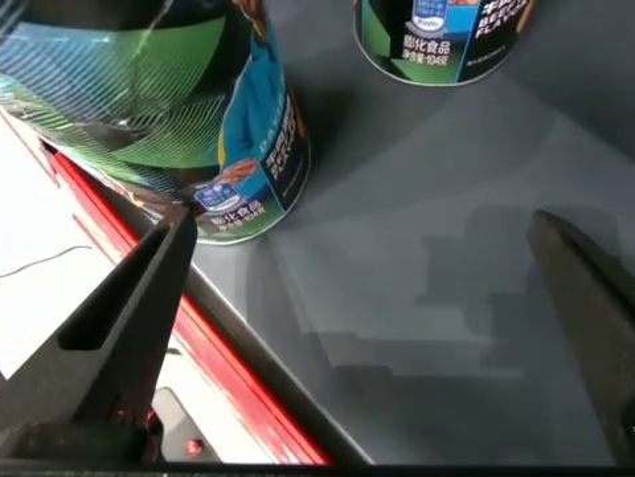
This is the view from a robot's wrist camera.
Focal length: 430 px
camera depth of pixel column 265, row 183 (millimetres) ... 130
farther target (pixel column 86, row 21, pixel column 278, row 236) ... pixel column 278, row 236
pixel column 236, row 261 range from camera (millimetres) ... 154
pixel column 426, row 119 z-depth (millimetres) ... 164
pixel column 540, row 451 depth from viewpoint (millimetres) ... 125
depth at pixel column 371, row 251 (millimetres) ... 150
